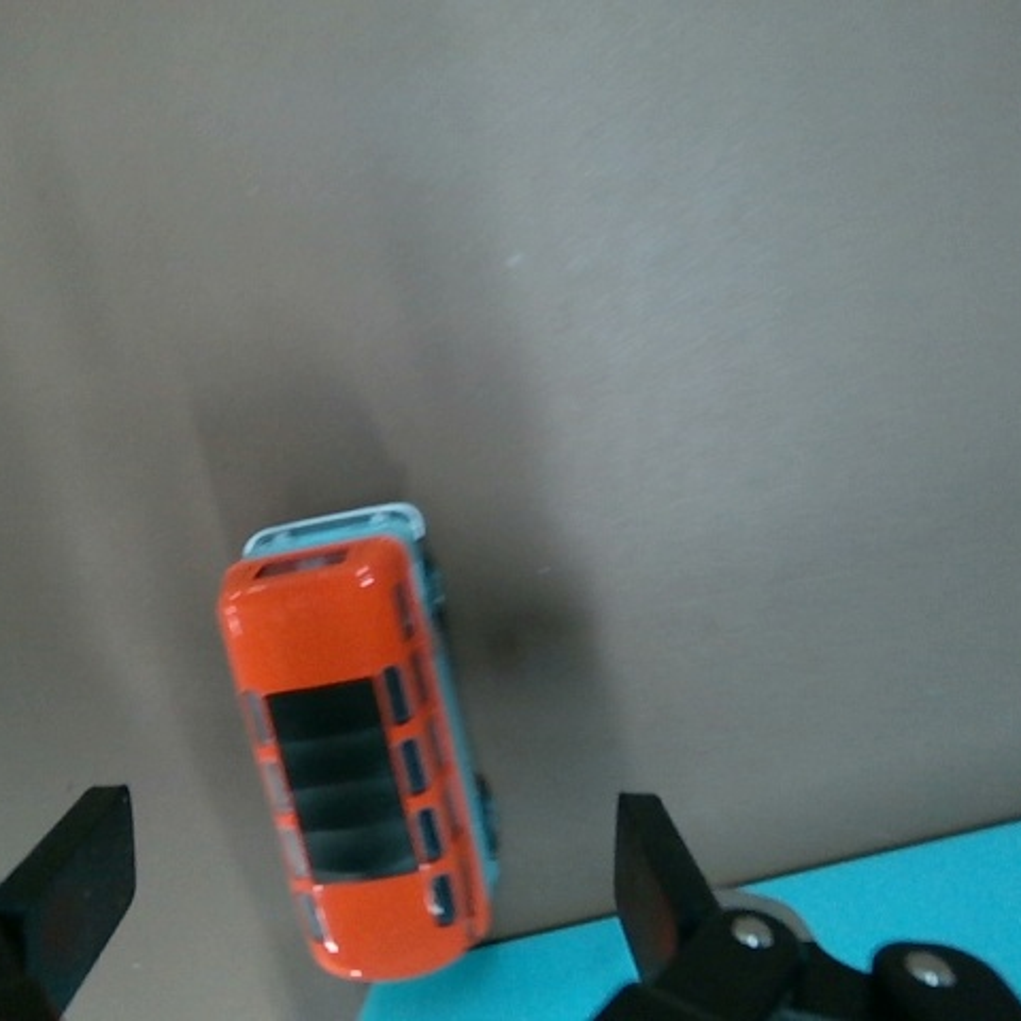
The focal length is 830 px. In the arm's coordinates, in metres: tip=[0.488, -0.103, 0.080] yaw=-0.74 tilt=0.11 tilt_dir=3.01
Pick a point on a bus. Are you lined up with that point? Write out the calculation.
Bus: pixel (364, 762)
Spot straight below the gripper: (400, 749)
Error right in the picture ~ -0.008 m
Error up in the picture ~ -0.003 m
Picture right, in the arm's axes = (cos(yaw), sin(yaw)) = (cos(-0.74), sin(-0.74)) = (0.738, -0.674)
Picture up, in the arm's axes = (-sin(yaw), cos(yaw)) = (0.674, 0.738)
Move = error right * picture right + error up * picture up = -0.008 * (0.738, -0.674) + (-0.003) * (0.674, 0.738) = (-0.008, 0.003) m
Goal = tip + move = (0.488, -0.103) + (-0.008, 0.003) = (0.480, -0.100) m
Length of the move = sqrt((-0.008)**2 + 0.003**2) = 0.009 m
Lined up (within 0.02 m)? 0.009 < 0.02, so yes
